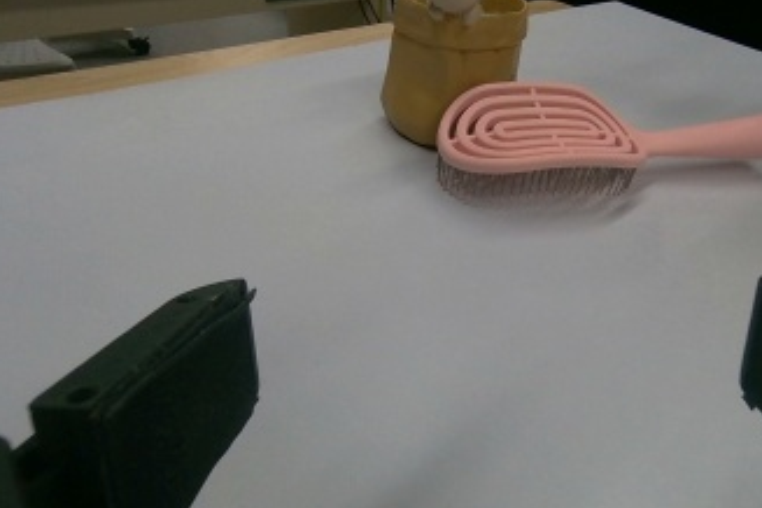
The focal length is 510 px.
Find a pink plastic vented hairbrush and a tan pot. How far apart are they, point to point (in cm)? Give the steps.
Pink plastic vented hairbrush: at (537, 140), depth ≈ 26.4 cm
Tan pot: at (450, 54), depth ≈ 27.3 cm
Gap in the image plane ≈ 6.6 cm
Depth gap = 27.3 − 26.4 = 0.9 cm
Straight-line distance = √(gap in the image plane² + depth gap²) = √(6.6² + 0.9²) = 6.7 cm
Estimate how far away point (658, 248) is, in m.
0.260
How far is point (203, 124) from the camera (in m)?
0.306
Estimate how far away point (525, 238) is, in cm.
25.3
